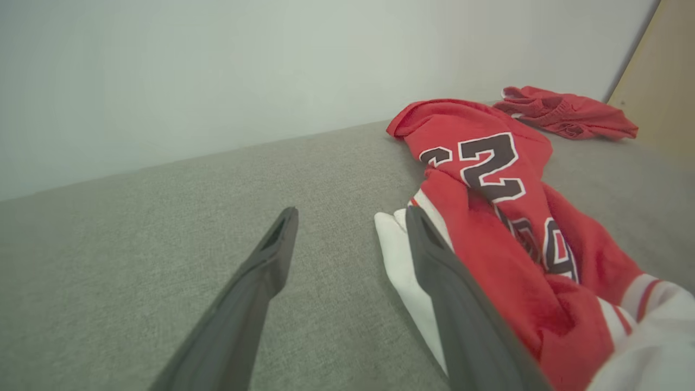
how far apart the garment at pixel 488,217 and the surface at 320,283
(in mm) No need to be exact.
125 millimeters
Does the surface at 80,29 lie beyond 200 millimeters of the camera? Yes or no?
Yes
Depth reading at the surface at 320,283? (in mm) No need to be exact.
175 millimeters
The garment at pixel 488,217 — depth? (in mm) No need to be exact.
181 millimeters
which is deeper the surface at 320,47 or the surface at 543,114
The surface at 320,47
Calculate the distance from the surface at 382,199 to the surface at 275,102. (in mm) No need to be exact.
351 millimeters
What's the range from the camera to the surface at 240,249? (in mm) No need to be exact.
195 millimeters
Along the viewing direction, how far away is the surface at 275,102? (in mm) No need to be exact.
490 millimeters
